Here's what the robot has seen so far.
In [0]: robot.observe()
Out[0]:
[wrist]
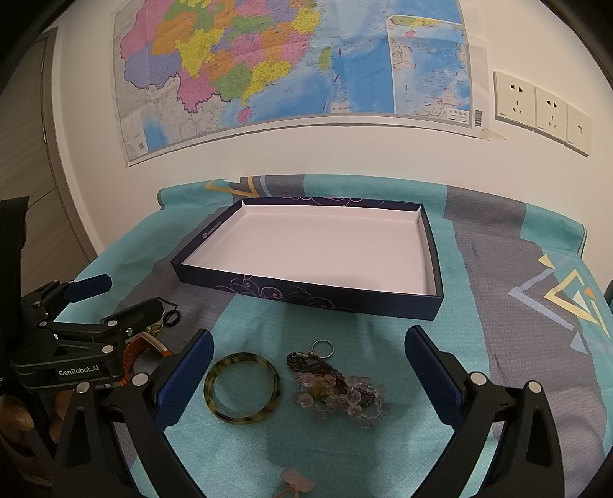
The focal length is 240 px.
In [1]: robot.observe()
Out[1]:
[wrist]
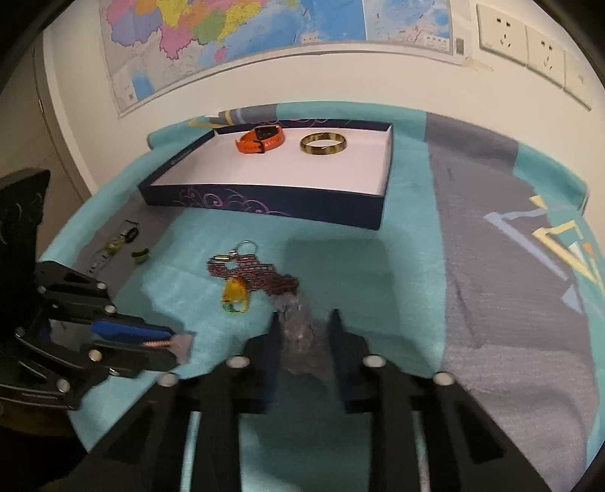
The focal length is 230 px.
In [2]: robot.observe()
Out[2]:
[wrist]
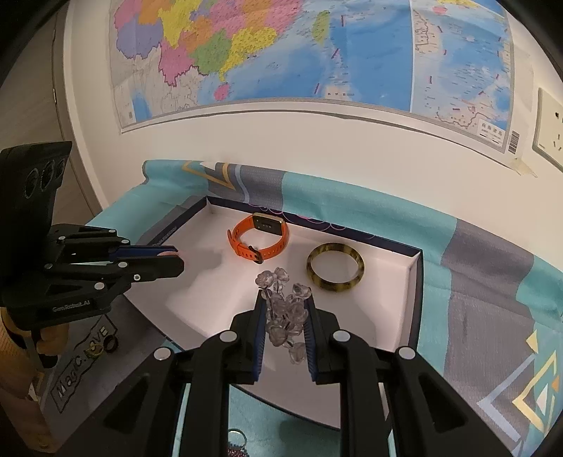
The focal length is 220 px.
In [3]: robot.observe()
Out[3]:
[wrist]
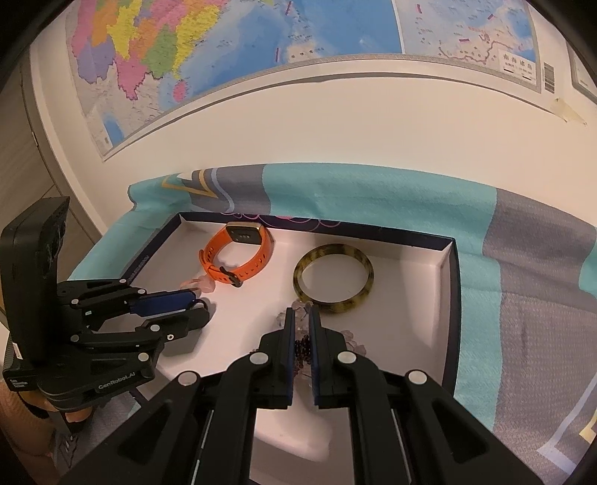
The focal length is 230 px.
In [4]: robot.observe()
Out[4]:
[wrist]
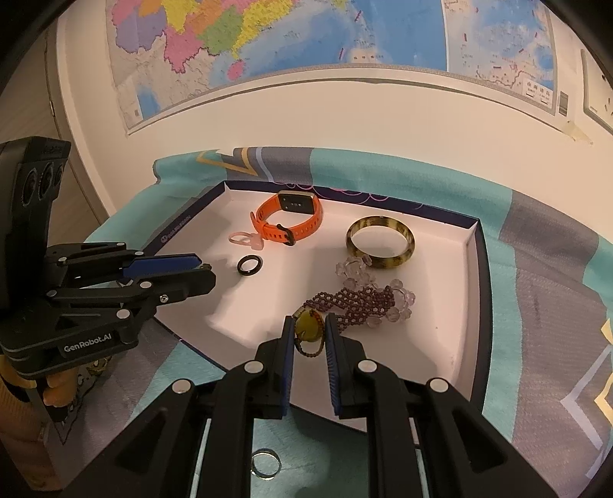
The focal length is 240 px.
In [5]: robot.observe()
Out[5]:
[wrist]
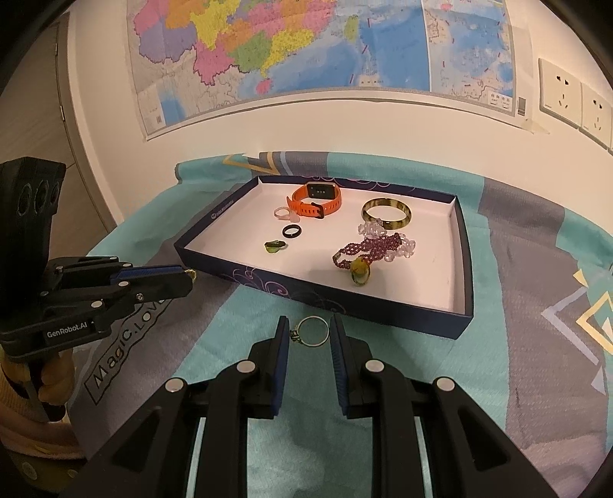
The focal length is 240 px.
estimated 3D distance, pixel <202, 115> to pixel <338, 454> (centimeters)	60.7
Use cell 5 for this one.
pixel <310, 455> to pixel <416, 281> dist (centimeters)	16.5
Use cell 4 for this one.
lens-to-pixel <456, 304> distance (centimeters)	15.1
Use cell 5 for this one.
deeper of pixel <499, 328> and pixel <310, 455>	pixel <499, 328>
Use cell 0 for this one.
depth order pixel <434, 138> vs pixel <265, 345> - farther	pixel <434, 138>
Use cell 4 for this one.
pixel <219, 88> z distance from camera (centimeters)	27.4
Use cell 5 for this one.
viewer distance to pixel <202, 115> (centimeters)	41.7
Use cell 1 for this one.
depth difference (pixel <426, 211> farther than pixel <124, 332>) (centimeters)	7.6
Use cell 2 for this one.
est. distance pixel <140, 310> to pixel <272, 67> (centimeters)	32.9
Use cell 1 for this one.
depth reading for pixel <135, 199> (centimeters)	28.1
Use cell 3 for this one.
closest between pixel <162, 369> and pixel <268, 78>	pixel <162, 369>
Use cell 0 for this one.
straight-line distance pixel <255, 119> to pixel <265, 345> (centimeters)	40.0
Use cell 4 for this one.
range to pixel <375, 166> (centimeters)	25.0
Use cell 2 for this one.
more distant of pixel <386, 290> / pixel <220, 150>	pixel <220, 150>
